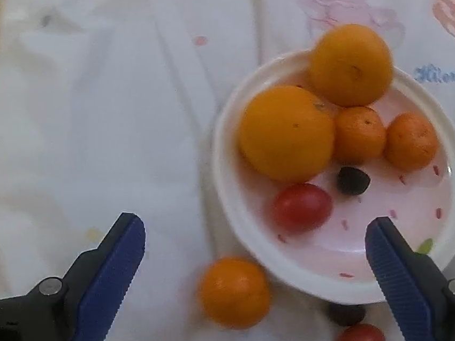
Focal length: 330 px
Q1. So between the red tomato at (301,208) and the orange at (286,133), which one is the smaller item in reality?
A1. the red tomato

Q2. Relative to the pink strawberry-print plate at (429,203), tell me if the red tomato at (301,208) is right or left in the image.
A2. left

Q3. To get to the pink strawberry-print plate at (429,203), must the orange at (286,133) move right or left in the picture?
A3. right

